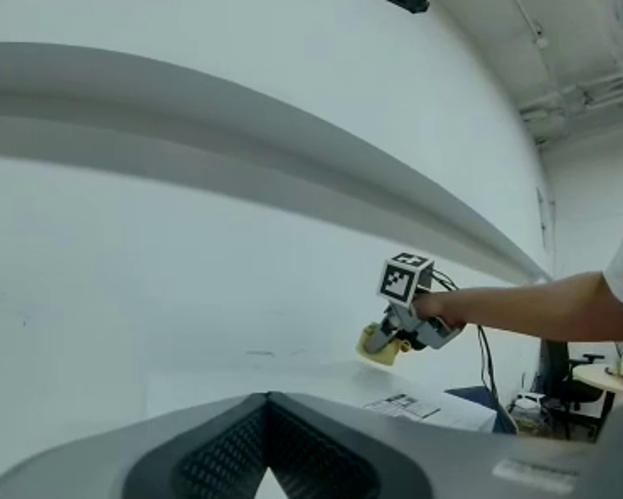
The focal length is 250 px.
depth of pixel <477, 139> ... 1.064 meters
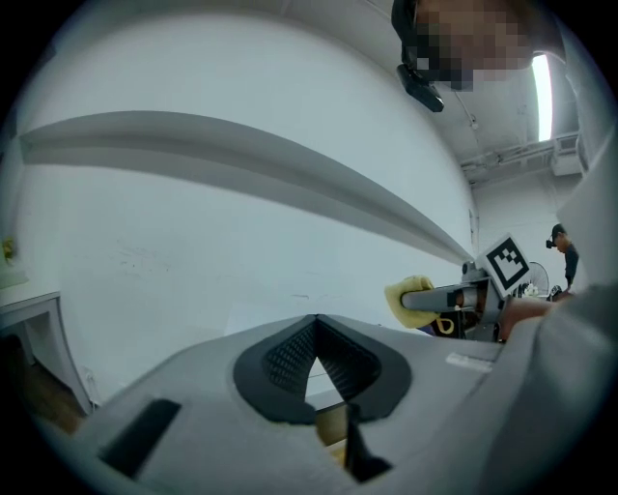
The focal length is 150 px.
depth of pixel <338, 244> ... 0.660 meters
